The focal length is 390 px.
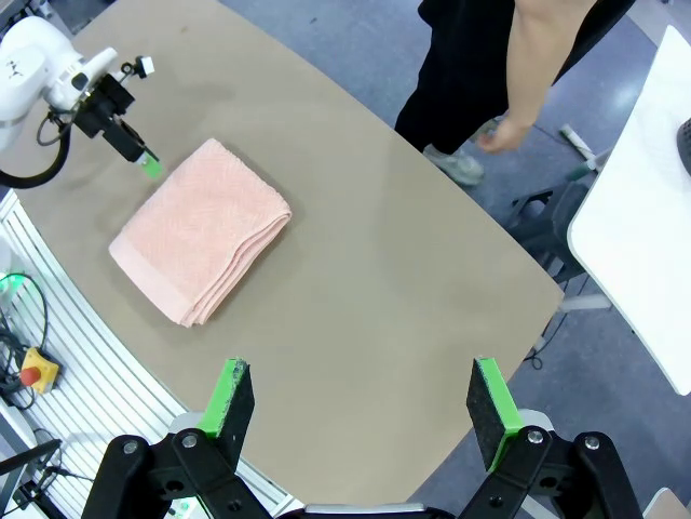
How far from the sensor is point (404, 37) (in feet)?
5.67

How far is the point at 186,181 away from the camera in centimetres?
57.9

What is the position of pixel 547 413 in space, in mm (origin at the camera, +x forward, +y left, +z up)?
(1603, -956, -698)

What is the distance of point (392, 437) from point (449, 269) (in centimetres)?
30.4

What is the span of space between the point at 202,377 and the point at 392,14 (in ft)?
6.37

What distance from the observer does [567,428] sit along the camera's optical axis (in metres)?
1.60

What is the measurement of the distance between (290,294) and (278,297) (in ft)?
0.07

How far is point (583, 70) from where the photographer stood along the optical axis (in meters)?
1.92

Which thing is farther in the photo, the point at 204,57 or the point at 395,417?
the point at 204,57

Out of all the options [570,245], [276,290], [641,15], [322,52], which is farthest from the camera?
[641,15]

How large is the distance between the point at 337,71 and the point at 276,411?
1.55m

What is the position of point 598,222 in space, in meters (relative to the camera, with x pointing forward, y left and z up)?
(0.718, -0.541, 0.095)

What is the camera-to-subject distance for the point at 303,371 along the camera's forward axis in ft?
2.03

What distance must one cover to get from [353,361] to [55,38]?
0.67m

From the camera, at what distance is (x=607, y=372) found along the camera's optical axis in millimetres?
1657

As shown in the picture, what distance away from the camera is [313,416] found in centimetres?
61.0

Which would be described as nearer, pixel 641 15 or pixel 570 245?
pixel 570 245

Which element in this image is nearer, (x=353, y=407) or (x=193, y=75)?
(x=353, y=407)

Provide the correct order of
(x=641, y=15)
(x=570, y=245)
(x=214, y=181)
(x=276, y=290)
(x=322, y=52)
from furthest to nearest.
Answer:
(x=641, y=15) → (x=322, y=52) → (x=570, y=245) → (x=276, y=290) → (x=214, y=181)

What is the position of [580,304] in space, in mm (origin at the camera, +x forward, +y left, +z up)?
(1008, -686, -112)

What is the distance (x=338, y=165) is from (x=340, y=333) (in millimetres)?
287

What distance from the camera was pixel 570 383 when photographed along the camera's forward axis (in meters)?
1.63

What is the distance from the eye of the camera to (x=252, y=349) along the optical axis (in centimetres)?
61.5
